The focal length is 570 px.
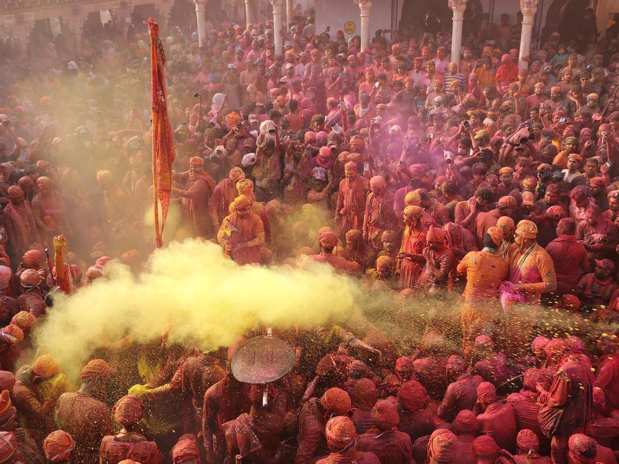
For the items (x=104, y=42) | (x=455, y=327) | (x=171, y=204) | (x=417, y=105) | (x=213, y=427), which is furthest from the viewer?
(x=104, y=42)

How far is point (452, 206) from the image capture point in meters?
8.25

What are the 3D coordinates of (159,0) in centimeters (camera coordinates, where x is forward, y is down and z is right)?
(3098, -1258, -815)

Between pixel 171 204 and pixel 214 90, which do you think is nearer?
pixel 171 204

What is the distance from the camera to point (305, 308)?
6.89m

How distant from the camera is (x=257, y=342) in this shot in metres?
5.35

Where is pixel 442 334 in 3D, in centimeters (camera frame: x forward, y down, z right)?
(670, 120, 155)

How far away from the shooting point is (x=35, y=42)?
2507 centimetres

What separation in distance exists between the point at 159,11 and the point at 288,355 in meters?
30.0

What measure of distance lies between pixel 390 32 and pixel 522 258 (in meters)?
14.7

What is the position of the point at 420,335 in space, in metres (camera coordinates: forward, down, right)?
(6.90, 1.25, 1.34)

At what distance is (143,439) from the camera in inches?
193

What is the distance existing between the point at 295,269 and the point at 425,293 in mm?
1697

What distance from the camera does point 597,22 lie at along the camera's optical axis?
18.8 m

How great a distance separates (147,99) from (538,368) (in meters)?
15.2

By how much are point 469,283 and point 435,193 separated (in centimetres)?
226

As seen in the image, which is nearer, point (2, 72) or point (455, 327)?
point (455, 327)

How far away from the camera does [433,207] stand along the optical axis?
8211mm

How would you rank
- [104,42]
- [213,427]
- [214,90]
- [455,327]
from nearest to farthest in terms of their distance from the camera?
[213,427] < [455,327] < [214,90] < [104,42]

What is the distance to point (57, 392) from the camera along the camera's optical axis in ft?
18.1

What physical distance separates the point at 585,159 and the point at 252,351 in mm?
7433

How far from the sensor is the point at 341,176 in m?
10.4

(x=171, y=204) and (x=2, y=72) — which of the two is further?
(x=2, y=72)
